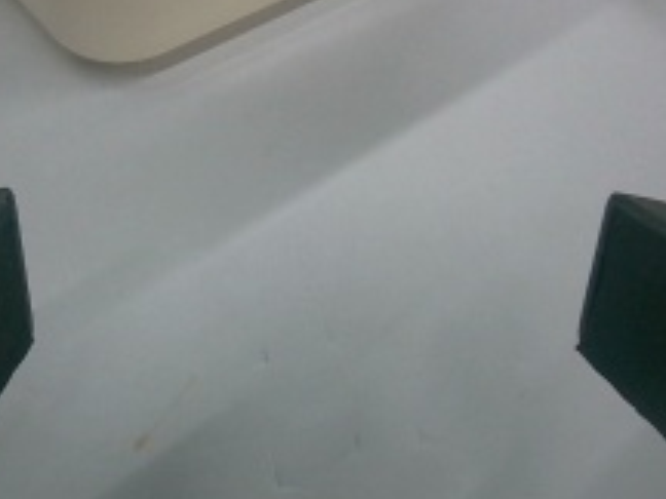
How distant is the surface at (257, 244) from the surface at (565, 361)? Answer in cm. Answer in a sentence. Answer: In the real scene, the surface at (565, 361) and the surface at (257, 244) are separated by 6.8 cm, point to point.
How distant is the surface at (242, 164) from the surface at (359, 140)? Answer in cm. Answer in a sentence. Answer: In the real scene, the surface at (359, 140) and the surface at (242, 164) are separated by 3.1 cm, point to point.
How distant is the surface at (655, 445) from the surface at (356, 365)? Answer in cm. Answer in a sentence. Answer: In the real scene, the surface at (356, 365) and the surface at (655, 445) are separated by 5.6 cm, point to point.
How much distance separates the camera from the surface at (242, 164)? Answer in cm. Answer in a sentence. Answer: The camera sees the surface at (242, 164) at a depth of 16.2 cm.
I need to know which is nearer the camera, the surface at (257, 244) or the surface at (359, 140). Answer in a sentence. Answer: From the camera's viewpoint, the closer of the surface at (257, 244) and the surface at (359, 140) is the surface at (257, 244).
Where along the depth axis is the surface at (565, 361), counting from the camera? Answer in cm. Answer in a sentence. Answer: Judging by eye, the surface at (565, 361) is 13.7 cm from the camera.
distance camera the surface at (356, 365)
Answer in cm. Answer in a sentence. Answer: The z-distance from the camera to the surface at (356, 365) is 13.2 cm.
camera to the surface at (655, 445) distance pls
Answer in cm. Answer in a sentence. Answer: The depth of the surface at (655, 445) is 12.8 cm.
